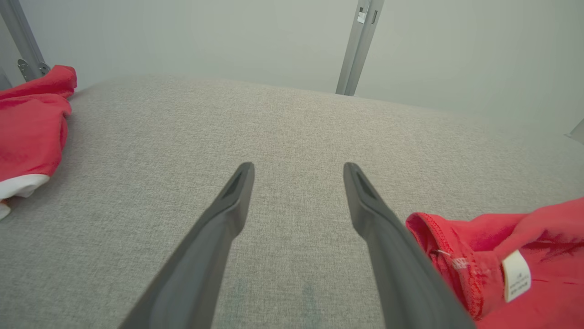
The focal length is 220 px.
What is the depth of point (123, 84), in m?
0.36
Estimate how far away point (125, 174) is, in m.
0.21
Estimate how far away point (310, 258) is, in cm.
17.0
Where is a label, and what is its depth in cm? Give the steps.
Position in the image: (517, 275)
Endpoints: (515, 250), (518, 296)
Apparent size = sqrt((518 - 515)**2 + (296 - 250)**2) = 46 px
Physical size ~ 3.0 cm
Depth = focal length * physical size / apparent size = 220 * 3.0 / 46 = 14.3 cm
